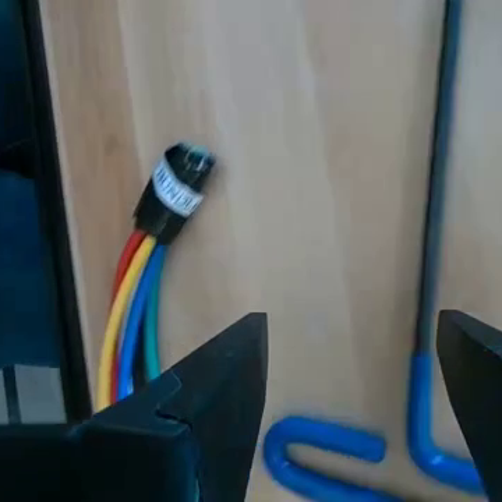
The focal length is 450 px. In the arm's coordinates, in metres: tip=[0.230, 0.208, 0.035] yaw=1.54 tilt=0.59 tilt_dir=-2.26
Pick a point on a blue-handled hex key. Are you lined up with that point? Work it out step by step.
Blue-handled hex key: at (431, 251)
Spot straight below the gripper: (409, 310)
Error right in the picture ≈ 0.007 m
Error up in the picture ≈ 0.019 m
Picture right, in the arm's axes = (cos(yaw), sin(yaw)) = (cos(1.54), sin(1.54)) = (0.031, 1.000)
Picture up, in the arm's axes = (-sin(yaw), cos(yaw)) = (-1.000, 0.031)
Move = error right · picture right + error up · picture up = 0.007 · (0.031, 1.000) + 0.019 · (-1.000, 0.031) = (-0.019, 0.008) m
New position = tip + move = (0.230, 0.208) + (-0.019, 0.008) = (0.211, 0.216) m
Distance to move = √((-0.019)² + 0.008²) = 0.021 m
Lined up (within 0.02 m)? 0.021 ≥ 0.02, so no
